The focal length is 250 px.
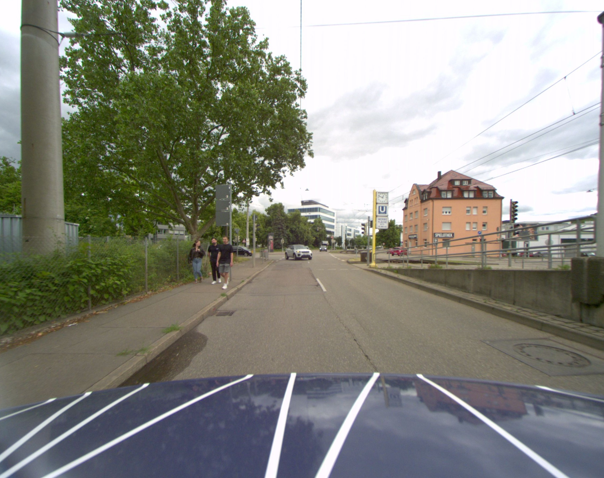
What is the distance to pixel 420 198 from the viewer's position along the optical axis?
56.5 m

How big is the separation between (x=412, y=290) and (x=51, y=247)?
9297mm

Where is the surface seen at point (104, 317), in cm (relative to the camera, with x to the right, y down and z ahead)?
(-435, 172, 519)

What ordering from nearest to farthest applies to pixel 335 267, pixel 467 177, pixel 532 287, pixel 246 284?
pixel 532 287 < pixel 246 284 < pixel 335 267 < pixel 467 177

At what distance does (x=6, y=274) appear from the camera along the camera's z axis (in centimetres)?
386

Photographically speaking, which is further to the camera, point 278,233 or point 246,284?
point 278,233

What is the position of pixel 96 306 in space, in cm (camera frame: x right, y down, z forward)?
(-477, 156, 549)

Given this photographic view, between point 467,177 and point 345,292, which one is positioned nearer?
point 345,292

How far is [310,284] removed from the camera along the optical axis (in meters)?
9.88

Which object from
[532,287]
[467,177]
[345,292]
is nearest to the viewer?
[532,287]

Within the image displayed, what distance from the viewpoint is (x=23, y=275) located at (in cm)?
383

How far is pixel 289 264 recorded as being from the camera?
2036cm

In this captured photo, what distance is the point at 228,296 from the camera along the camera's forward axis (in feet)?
24.8

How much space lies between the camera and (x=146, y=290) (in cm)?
705

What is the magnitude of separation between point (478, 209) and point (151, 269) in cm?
6025

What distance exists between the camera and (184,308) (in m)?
6.10

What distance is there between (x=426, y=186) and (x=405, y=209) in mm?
9241

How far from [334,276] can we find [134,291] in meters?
8.10

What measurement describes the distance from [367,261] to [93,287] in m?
14.8

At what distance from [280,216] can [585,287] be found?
65652mm

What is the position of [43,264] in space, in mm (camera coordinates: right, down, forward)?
(-4868, 480, 4447)

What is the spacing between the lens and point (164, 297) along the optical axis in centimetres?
713

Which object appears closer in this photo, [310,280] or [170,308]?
[170,308]
